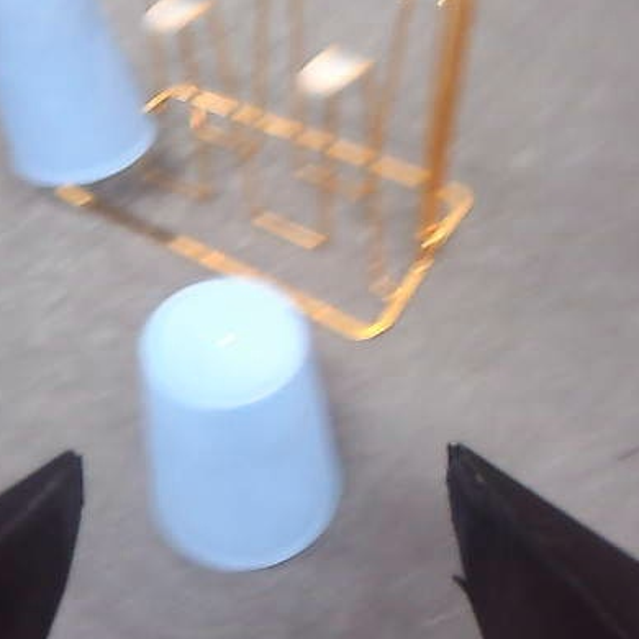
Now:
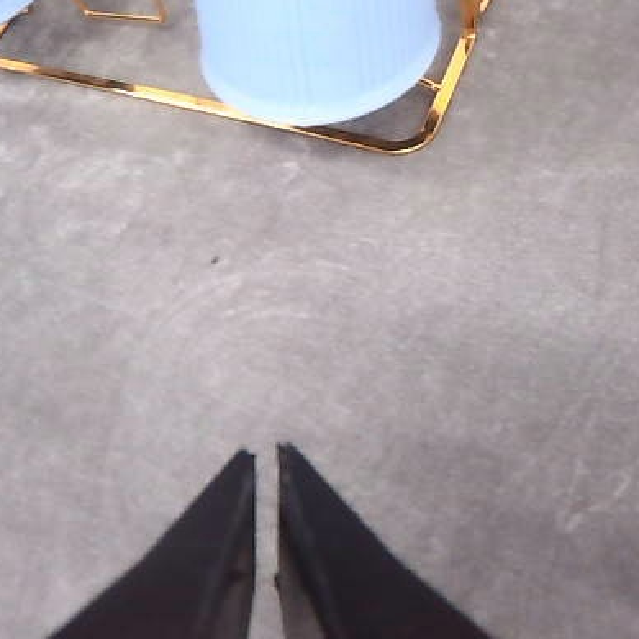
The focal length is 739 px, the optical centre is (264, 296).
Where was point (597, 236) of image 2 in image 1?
[484, 428]
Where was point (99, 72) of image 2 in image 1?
[151, 220]
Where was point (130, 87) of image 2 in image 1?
[172, 238]
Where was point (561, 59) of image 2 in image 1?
[483, 297]
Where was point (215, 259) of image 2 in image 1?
hidden
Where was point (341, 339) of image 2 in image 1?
hidden
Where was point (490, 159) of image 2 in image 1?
[422, 356]
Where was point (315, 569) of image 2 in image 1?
on the gripper
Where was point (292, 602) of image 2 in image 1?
on the gripper
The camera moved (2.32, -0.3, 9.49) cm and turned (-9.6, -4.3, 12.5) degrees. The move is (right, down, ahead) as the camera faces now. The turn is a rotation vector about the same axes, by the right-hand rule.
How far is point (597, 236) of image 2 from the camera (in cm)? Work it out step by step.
In image 1: (484, 428)
Lens distortion: small
With the camera's turn undone = (484, 428) rotated by (9.6, 4.3, -12.5) degrees = (553, 248)
Parallax in x = 553 - 597 = -44 px
Pixels from centre = 553 - 264 = 289 px
Depth = (focal length · move right - pixels from centre · move ahead) / parallax = (739 · 2.32 - 289 · 9.49) / (-44) = (1714.48 - 2742.61) / (-44) = -1028.13 / (-44) = 23.4 cm
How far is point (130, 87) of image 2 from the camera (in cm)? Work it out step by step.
In image 1: (172, 238)
Lens distortion: small
With the camera's turn undone = (172, 238) rotated by (9.6, 4.3, -12.5) degrees = (202, 128)
Parallax in x = 202 - 130 = 72 px
Pixels from centre = 202 - 264 = -62 px
Depth = (focal length · move right - pixels from centre · move ahead) / parallax = (739 · 2.32 - (-62) · 9.49) / 72 = (1714.48 - (-588.38)) / 72 = 2302.86 / 72 = 32.0 cm
